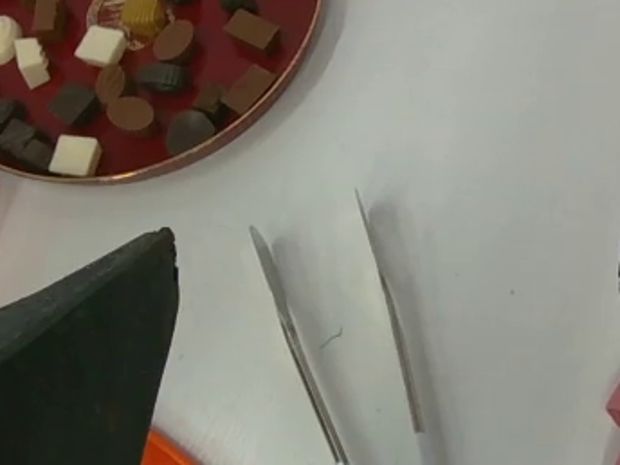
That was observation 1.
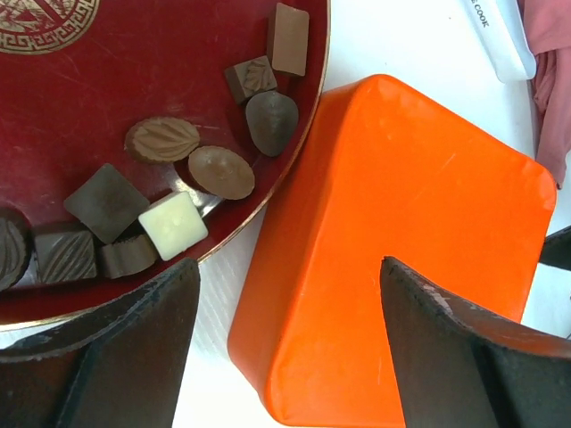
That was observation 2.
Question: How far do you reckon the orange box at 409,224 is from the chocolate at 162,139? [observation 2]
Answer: The orange box at 409,224 and the chocolate at 162,139 are 5.4 inches apart.

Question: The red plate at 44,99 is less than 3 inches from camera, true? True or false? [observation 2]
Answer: False

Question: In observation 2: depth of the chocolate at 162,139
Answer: The chocolate at 162,139 is at a depth of 7.4 inches.

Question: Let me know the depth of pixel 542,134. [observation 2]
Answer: From the look of it, pixel 542,134 is 13.9 inches from the camera.

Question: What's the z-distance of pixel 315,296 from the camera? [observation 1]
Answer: In camera coordinates, pixel 315,296 has a depth of 19.1 inches.

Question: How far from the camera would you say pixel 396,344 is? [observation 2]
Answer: The depth at pixel 396,344 is 4.8 inches.

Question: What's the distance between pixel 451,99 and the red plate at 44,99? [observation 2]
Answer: Taking depth into account, pixel 451,99 and the red plate at 44,99 are 10.9 inches apart.

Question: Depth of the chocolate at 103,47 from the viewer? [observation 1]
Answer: The distance between the lens and the chocolate at 103,47 is 22.1 inches.

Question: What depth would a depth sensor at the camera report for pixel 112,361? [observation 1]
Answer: Pixel 112,361 is at a depth of 4.8 inches.

